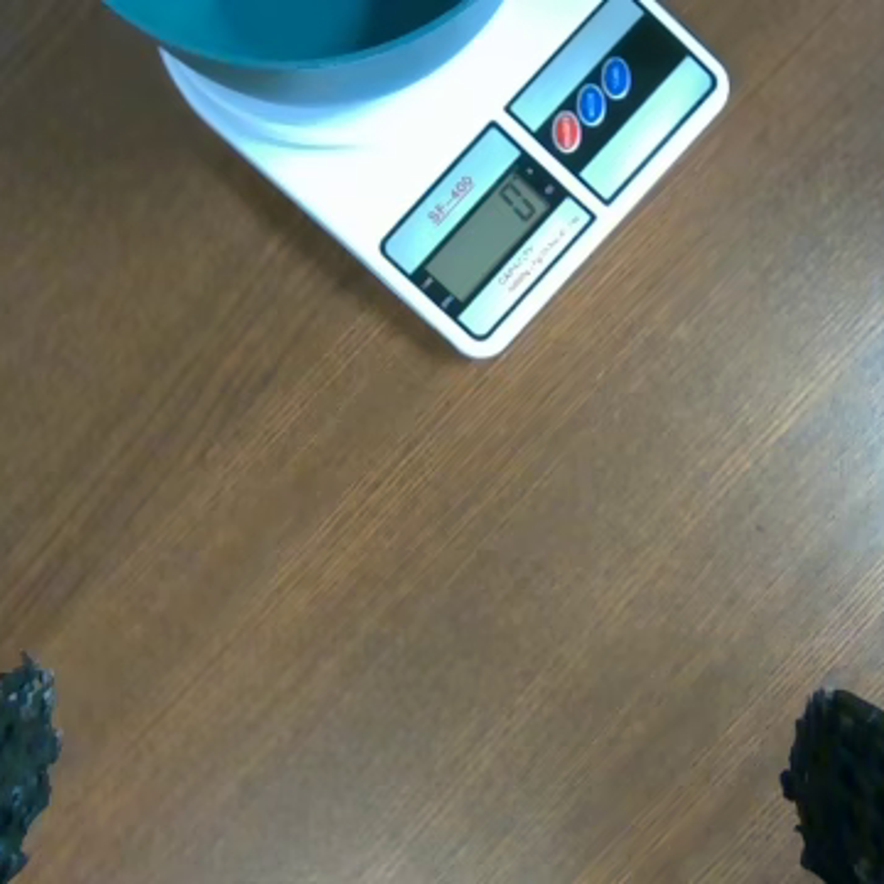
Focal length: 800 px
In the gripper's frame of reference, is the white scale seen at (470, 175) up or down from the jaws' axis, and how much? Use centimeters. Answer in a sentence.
For the arm to point straight at the white scale seen at (470, 175), its up/down shift in the end effector's frame is 2.9 cm up.
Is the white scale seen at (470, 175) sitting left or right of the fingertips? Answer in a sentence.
Measured against the claw, the white scale seen at (470, 175) lies right.
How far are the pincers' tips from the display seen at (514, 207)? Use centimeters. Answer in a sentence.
The Euclidean distance from the gripper fingertips to the display seen at (514, 207) is 25.0 cm.
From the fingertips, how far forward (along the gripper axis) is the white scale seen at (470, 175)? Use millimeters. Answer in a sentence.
The axial distance from the jaws to the white scale seen at (470, 175) is 252 mm.
